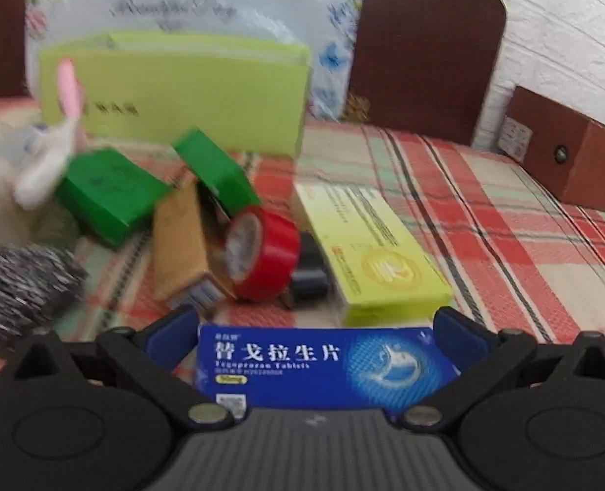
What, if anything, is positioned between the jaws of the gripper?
A blue box of Tegoprazan tablets

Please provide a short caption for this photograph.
Assorted boxes on a plaid tablecloth

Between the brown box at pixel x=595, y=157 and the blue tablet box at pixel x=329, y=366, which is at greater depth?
the brown box

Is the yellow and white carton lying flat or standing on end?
The yellow and white carton is lying flat on the table.

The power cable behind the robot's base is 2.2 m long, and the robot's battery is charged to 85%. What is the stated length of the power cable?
2.2 m

